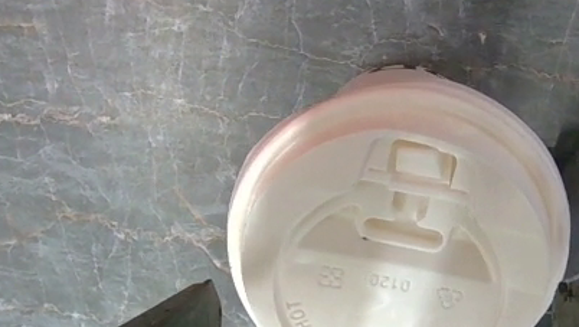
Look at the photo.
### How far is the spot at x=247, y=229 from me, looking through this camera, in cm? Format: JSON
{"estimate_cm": 16.2}

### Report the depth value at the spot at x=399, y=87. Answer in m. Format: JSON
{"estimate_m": 0.149}

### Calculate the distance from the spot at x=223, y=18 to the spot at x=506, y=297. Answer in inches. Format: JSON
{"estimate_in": 6.5}

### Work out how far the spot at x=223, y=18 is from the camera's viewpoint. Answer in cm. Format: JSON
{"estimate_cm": 26.3}

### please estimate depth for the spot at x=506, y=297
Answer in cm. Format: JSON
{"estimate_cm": 15.0}

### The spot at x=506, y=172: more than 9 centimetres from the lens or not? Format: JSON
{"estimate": true}

